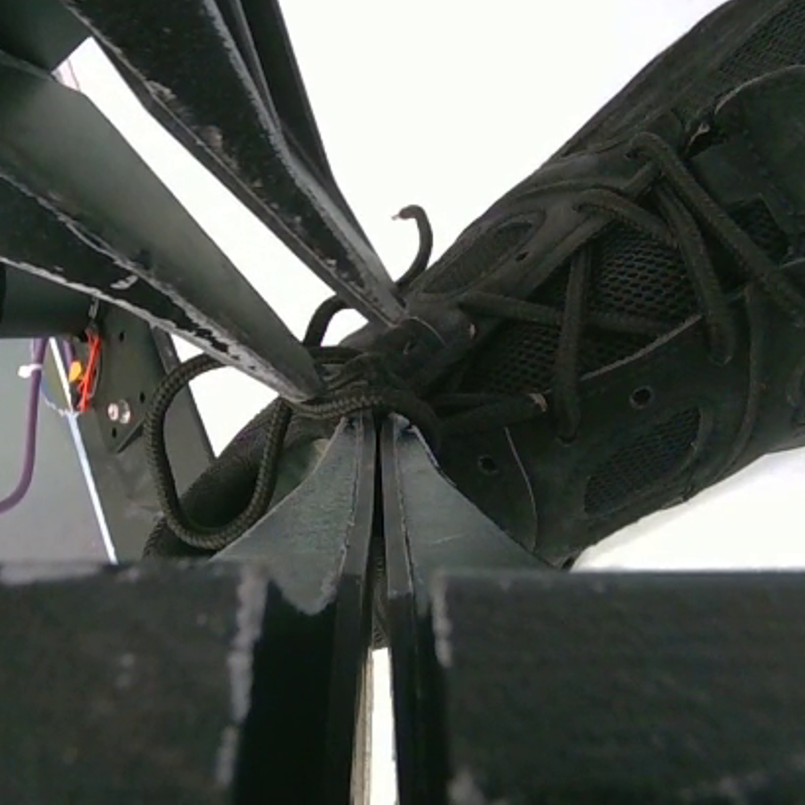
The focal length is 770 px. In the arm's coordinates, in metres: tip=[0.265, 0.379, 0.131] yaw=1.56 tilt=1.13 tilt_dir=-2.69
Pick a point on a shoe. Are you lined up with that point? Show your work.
Shoe: pixel (752, 268)
Spot straight below the gripper: (646, 407)
Offset right in the image ~ 0.060 m
Offset up in the image ~ 0.028 m
Image right, in the arm's axes = (cos(yaw), sin(yaw)) = (cos(1.56), sin(1.56)) = (0.011, 1.000)
Image up, in the arm's axes = (-sin(yaw), cos(yaw)) = (-1.000, 0.011)
Move = offset right * image right + offset up * image up = 0.060 * (0.011, 1.000) + 0.028 * (-1.000, 0.011) = (-0.027, 0.060) m
Goal = tip + move = (0.265, 0.379) + (-0.027, 0.060) = (0.238, 0.439) m
Distance to move = sqrt((-0.027)**2 + 0.060**2) = 0.066 m
Lined up (within 0.02 m)? 0.066 >= 0.02, so no
